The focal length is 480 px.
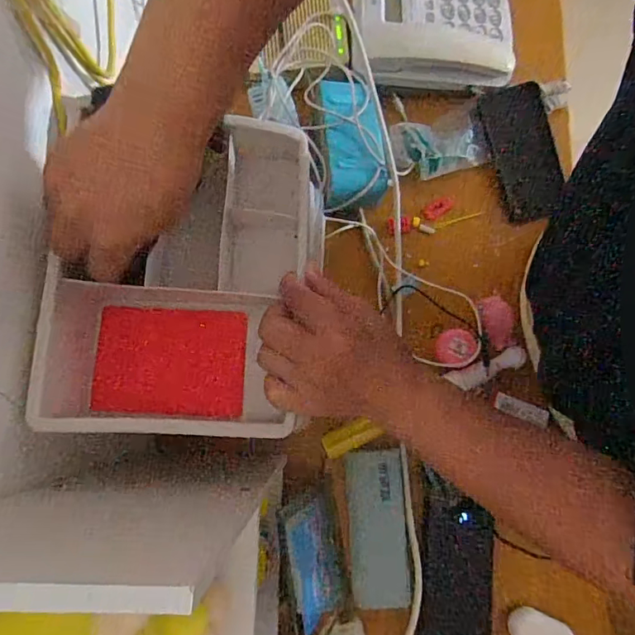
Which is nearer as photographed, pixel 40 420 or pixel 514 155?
pixel 40 420

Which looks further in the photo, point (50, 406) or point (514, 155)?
point (514, 155)

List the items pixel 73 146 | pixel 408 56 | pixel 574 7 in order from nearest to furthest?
pixel 73 146 → pixel 574 7 → pixel 408 56

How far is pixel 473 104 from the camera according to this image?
1.993 ft

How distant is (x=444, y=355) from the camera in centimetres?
54.8

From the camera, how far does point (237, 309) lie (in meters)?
0.38

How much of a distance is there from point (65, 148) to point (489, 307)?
452 mm

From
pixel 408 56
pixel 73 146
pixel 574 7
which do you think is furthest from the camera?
pixel 408 56

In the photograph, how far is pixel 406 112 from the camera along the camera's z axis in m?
0.62

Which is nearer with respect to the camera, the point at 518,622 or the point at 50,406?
the point at 50,406

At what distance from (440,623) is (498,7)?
74.3 cm

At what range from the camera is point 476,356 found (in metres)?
0.55

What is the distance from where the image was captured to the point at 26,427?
0.29 meters

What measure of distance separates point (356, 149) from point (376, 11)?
0.679ft

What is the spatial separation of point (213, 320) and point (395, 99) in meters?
0.41

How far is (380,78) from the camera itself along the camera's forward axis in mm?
597

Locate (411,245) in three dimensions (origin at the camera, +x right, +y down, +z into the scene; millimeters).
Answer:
(117, -90, 596)

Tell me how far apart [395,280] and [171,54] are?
1.197 feet

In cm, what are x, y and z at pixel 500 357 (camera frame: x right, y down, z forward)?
(21.0, 4.6, 54.8)

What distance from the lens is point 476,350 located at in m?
0.55

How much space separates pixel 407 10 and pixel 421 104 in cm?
12.3

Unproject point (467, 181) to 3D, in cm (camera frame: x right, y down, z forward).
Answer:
(18.9, -17.1, 60.1)

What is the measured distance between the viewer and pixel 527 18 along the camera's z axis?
55.1cm
